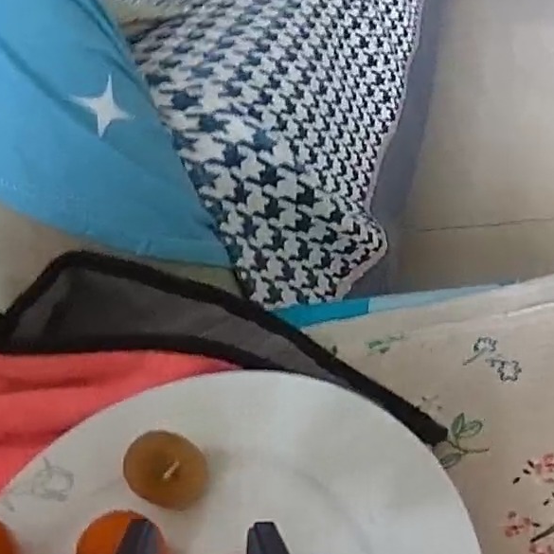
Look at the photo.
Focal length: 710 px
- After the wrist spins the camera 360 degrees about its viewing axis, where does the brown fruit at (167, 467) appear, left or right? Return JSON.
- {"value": "left"}
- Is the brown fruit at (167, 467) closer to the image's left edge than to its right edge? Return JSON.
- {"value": "yes"}
